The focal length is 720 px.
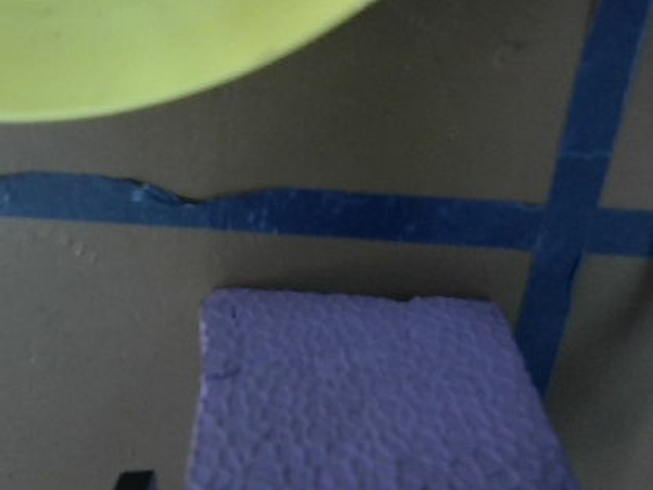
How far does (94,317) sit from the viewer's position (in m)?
0.151

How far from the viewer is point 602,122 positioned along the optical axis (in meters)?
0.138

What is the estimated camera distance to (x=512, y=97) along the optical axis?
135 mm

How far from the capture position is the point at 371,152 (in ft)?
0.452

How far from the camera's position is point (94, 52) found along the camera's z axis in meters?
0.115

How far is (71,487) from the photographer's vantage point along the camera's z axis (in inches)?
6.73

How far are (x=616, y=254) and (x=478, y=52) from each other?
5.1 cm

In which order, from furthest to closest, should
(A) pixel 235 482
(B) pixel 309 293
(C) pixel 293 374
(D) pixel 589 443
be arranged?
(D) pixel 589 443 > (B) pixel 309 293 > (C) pixel 293 374 > (A) pixel 235 482

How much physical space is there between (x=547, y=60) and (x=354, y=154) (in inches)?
1.49

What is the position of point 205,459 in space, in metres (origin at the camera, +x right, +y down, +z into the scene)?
(-0.018, 0.032, 0.108)

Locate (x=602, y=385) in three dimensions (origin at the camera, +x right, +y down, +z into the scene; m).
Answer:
(0.060, 0.031, 0.165)

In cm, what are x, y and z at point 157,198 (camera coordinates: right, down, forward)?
(-3.3, -0.9, 13.9)

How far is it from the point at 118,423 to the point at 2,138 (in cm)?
7.0

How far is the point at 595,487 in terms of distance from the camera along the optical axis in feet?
0.583

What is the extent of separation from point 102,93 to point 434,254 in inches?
2.86

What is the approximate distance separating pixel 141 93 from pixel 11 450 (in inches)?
3.97

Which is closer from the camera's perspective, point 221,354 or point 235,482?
point 235,482

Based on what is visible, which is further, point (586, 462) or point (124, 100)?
point (586, 462)

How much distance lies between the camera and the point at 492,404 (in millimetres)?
122

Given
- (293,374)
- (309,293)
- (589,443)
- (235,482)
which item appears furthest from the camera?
(589,443)

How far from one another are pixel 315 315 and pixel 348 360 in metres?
0.014

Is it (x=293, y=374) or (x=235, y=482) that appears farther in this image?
(x=293, y=374)

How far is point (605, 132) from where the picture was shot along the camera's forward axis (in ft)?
0.455
